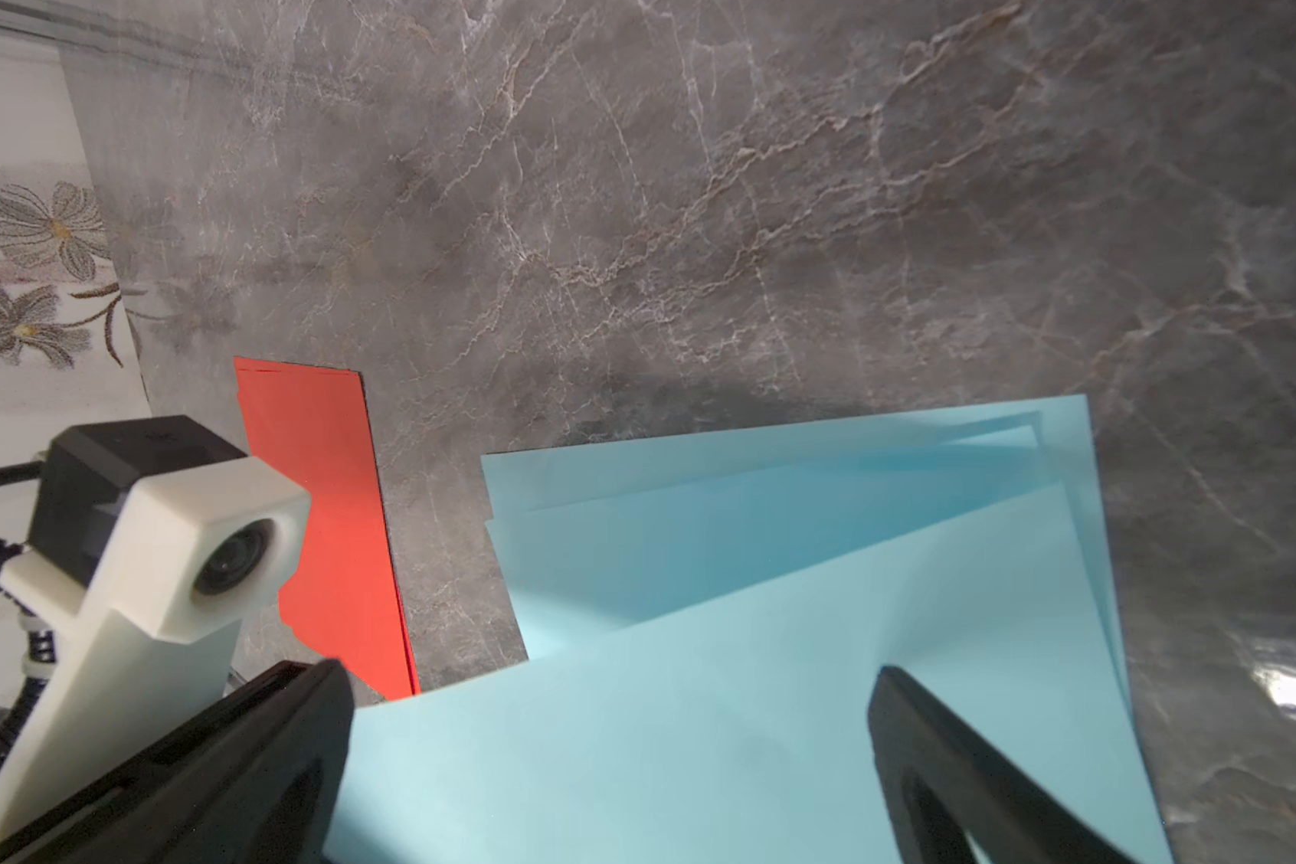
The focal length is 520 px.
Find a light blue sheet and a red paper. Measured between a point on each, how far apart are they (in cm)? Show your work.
Light blue sheet: pixel (611, 562), depth ≈ 18.2 cm
Red paper: pixel (305, 412), depth ≈ 32.4 cm
Difference across the image ≈ 19.6 cm
Depth difference = 32.4 - 18.2 = 14.2 cm
Total distance = sqrt(difference across the image^2 + depth difference^2) = sqrt(19.6^2 + 14.2^2) = 24.2 cm
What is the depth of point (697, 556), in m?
0.160
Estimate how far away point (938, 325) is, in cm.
11.1
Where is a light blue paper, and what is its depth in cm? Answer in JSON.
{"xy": [535, 479], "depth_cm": 19.9}
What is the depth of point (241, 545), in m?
0.124
